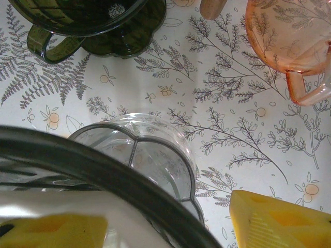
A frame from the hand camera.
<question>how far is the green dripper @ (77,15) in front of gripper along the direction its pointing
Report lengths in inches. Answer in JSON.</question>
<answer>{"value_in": 4.6}</answer>
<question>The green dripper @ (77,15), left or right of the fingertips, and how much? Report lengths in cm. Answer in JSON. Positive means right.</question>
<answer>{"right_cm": -7.3}</answer>
